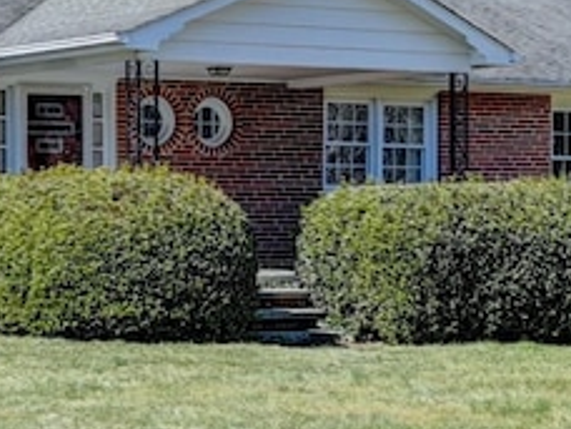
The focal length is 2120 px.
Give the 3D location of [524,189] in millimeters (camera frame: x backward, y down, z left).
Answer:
(-21380, -255, -2368)

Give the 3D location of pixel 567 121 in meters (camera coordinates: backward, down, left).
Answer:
(-27.61, -1.20, -3.60)

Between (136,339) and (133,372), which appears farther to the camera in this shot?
(136,339)

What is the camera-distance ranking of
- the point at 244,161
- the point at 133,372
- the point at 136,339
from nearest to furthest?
the point at 133,372
the point at 136,339
the point at 244,161

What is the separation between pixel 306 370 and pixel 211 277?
262 cm

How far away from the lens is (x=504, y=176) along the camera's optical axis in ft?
87.2

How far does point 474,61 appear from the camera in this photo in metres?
23.1

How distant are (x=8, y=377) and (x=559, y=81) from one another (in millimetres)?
12389

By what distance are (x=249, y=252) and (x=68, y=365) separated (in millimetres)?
3743

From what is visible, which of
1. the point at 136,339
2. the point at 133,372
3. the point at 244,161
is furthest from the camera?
the point at 244,161

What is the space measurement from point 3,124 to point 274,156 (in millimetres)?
3430

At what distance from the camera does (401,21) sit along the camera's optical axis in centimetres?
2271

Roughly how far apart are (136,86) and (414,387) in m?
6.31

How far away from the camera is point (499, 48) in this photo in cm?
2304

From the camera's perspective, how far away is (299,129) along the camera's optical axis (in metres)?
25.3

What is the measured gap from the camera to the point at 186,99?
24.4 m

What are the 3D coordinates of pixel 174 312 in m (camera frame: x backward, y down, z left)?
(-19.34, 0.89, 1.01)

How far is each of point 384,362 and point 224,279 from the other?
7.12ft

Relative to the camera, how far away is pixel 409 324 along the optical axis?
20389 millimetres

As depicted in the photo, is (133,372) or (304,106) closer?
(133,372)

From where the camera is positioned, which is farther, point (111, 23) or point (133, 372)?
point (111, 23)

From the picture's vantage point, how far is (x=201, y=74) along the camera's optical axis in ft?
79.4

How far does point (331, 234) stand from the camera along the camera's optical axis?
69.0 ft
